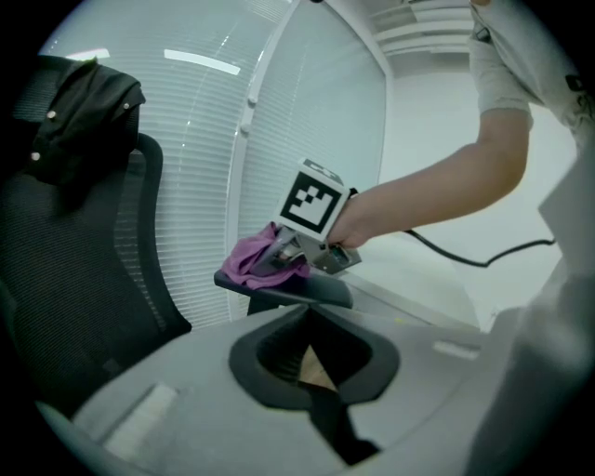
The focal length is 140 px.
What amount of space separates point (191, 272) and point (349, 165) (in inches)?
37.43

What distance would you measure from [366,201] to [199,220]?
0.460 metres

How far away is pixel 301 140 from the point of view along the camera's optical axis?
1.772 ft

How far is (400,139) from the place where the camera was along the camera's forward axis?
3.258ft

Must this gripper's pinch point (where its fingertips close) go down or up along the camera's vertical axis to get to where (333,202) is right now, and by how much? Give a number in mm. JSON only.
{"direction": "up", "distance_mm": 88}

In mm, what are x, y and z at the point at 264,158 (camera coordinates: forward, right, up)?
(467, -141, 283)

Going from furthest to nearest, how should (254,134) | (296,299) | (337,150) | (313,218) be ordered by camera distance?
(337,150) > (254,134) > (296,299) > (313,218)

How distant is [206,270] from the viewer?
430 millimetres

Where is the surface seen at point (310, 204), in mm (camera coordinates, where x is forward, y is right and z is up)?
(143, 8, 32)

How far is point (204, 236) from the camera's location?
1.325ft

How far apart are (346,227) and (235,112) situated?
51.3 centimetres

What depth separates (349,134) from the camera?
71.5 centimetres

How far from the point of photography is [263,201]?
0.511 meters

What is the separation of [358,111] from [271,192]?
848 mm

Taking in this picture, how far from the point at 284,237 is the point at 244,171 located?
38.4cm

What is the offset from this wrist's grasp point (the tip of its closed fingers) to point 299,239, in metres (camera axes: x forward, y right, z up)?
(0.049, -0.012, 0.049)

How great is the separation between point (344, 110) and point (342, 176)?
0.405 meters

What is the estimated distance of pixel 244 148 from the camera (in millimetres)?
401

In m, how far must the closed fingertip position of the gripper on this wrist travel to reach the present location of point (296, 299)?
0.087

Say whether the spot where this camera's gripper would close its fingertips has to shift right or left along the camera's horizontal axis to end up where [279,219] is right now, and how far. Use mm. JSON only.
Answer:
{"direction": "left", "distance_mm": 33}

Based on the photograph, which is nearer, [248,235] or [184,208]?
[184,208]

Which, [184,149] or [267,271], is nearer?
[267,271]

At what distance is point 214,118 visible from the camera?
12.32 inches

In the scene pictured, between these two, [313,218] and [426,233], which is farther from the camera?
[426,233]

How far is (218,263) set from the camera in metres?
0.454

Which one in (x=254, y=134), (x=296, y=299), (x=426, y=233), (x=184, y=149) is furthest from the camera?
(x=426, y=233)

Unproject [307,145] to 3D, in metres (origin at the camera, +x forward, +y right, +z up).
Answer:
(0.564, 0.019, 0.403)
